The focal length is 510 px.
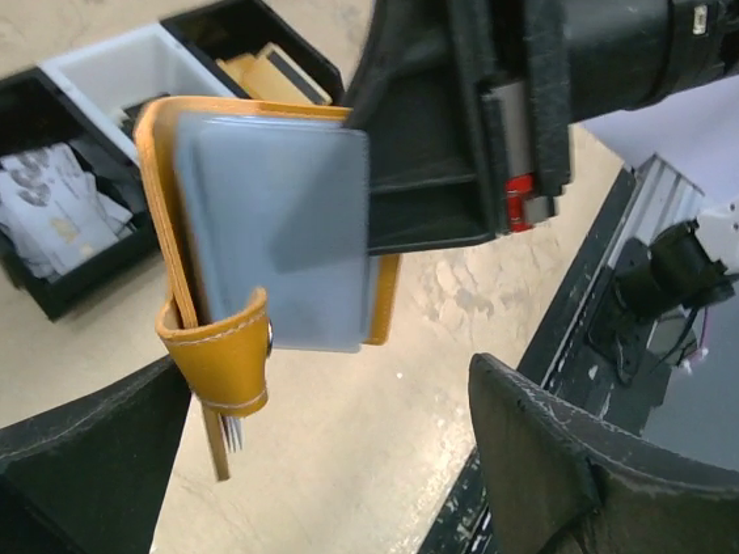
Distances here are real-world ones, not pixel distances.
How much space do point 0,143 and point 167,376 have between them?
0.439 m

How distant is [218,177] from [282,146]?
0.079 feet

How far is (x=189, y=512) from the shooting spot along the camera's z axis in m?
0.381

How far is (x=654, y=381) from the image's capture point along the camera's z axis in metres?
0.587

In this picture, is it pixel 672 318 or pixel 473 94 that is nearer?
pixel 473 94

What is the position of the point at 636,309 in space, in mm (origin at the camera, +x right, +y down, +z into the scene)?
(317, 39, 608)

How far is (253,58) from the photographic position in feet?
1.878

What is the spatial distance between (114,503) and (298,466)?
345mm

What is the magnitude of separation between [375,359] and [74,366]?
0.259m

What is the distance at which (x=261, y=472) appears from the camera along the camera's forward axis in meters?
0.412

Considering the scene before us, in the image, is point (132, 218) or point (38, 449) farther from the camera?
point (132, 218)

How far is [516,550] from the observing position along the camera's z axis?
0.344 feet

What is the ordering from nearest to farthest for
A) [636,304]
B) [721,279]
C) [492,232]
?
[492,232] → [721,279] → [636,304]

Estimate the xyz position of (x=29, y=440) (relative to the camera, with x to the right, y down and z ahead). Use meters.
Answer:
(-0.054, 0.026, 0.079)

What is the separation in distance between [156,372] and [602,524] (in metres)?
0.098

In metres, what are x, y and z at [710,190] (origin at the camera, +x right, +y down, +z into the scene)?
(0.531, -0.135, 0.795)

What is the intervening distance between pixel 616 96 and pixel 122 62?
0.468 meters

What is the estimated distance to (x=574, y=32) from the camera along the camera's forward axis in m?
0.141

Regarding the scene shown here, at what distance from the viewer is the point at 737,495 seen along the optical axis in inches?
1.84

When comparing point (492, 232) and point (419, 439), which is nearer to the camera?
point (492, 232)

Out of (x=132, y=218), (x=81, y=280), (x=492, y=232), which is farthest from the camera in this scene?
(x=132, y=218)

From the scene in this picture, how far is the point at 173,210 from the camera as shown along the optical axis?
167 millimetres

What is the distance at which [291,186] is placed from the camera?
6.69 inches
